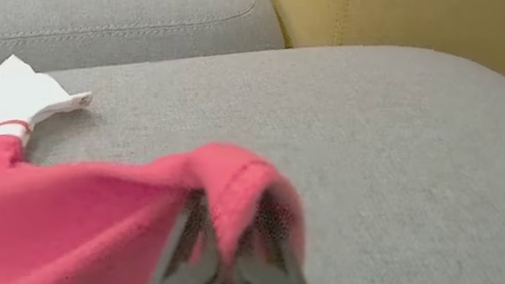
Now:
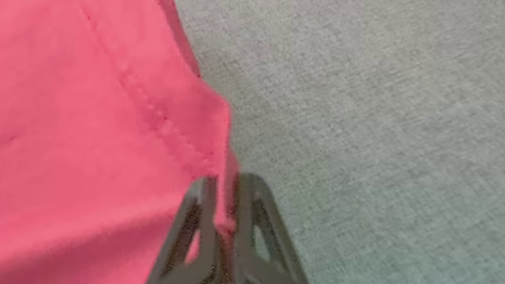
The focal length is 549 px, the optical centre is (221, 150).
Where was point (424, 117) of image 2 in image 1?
out of view
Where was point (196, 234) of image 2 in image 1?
on the gripper
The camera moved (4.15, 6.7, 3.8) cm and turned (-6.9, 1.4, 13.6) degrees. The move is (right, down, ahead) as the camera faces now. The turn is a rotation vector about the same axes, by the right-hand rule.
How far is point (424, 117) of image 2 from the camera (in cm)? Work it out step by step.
In image 1: out of view, so can't triangulate
Depth ≈ 17.6 cm
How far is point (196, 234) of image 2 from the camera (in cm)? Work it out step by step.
In image 1: it moves with the camera, so can't triangulate
Depth ≈ 9.3 cm
